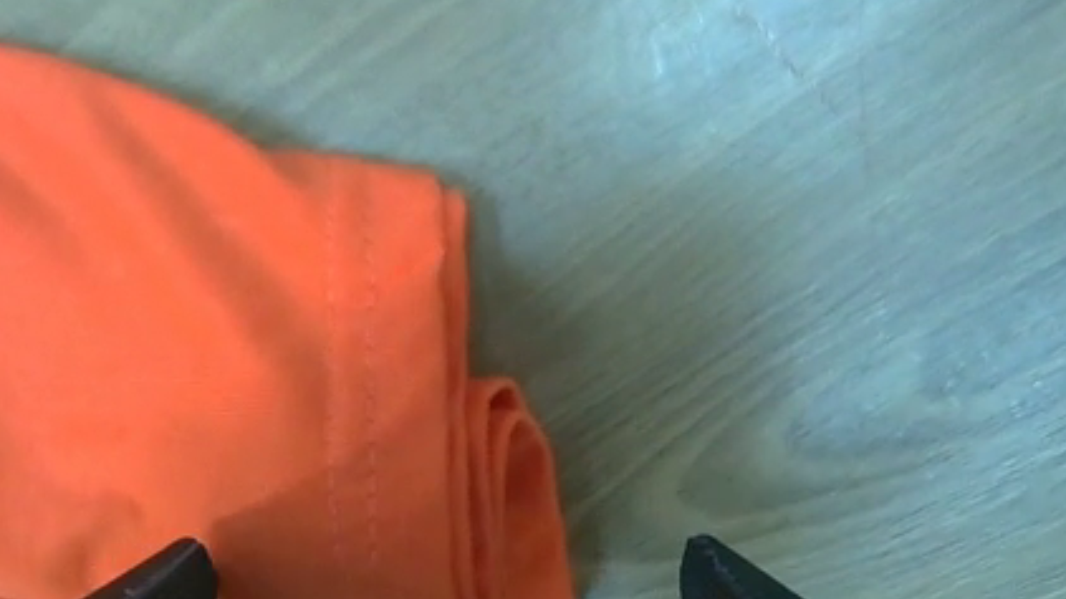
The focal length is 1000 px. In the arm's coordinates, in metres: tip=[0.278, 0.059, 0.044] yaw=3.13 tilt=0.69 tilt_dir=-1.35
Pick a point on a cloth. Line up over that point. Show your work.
Cloth: pixel (11, 327)
Where the gripper would land: (445, 557)
Error right in the image ≈ -0.076 m
Error up in the image ≈ 0.033 m
Image right, in the arm's axes = (cos(yaw), sin(yaw)) = (cos(3.13), sin(3.13)) = (-1.000, 0.012)
Image up, in the arm's axes = (-sin(yaw), cos(yaw)) = (-0.012, -1.000)
Move = error right × image right + error up × image up = -0.076 × (-1.000, 0.012) + 0.033 × (-0.012, -1.000) = (0.076, -0.034) m
Target = tip + move = (0.278, 0.059) + (0.076, -0.034) = (0.354, 0.025) m
Distance to move = √(0.076² + (-0.034)²) = 0.083 m
Already lined up (within 0.02 m)? 0.083 ≥ 0.02, so no
